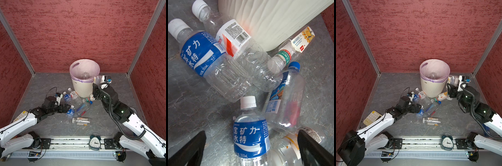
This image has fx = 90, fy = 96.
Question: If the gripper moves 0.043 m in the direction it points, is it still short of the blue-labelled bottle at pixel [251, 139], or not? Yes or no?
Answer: No

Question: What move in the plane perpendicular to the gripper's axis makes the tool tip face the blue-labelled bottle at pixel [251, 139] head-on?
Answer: Right 0.001 m and down 0.049 m

